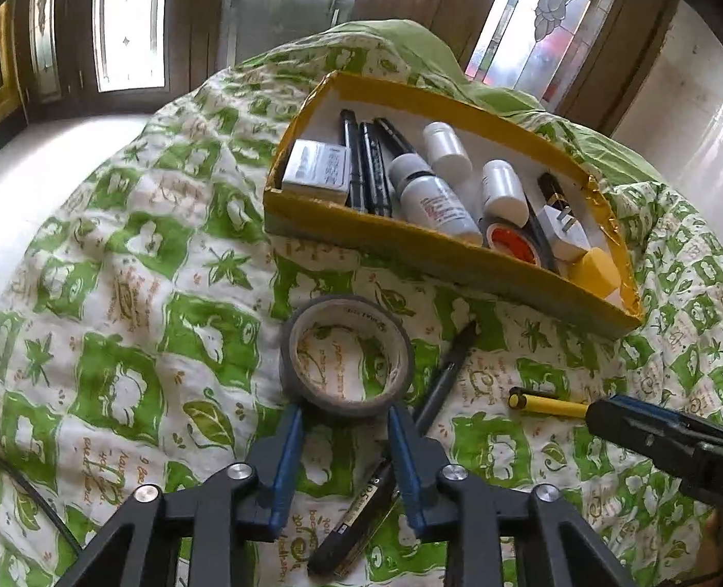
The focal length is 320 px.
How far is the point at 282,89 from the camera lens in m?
0.26

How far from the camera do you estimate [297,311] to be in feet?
0.44

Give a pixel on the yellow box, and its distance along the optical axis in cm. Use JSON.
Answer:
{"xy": [453, 260], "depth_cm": 16.7}

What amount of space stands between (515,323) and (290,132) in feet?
0.59

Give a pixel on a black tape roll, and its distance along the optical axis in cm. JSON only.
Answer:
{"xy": [347, 356], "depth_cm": 14.4}

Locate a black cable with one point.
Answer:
(43, 504)

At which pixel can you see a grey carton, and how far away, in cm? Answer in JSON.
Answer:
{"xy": [316, 168], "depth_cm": 16.0}

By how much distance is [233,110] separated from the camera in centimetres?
22.2

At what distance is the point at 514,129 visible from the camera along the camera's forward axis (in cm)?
26.1

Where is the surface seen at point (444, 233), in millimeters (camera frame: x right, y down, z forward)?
(45, -33, 166)

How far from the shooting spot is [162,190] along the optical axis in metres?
0.15

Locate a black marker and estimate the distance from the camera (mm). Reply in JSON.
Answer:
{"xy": [360, 516], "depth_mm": 100}

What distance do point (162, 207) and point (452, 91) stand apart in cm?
35.7

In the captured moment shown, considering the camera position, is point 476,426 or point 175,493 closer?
point 175,493

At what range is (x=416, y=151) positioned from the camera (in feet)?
0.84

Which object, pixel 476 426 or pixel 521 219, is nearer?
pixel 476 426

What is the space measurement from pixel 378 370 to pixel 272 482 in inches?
3.25

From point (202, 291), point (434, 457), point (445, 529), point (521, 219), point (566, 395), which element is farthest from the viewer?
point (521, 219)

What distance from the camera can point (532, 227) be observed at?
226 millimetres

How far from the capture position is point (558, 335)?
0.607 feet

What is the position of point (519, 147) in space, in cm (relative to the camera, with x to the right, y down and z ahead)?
(16.5, -15.6, 27.4)

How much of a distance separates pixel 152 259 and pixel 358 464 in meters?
0.13
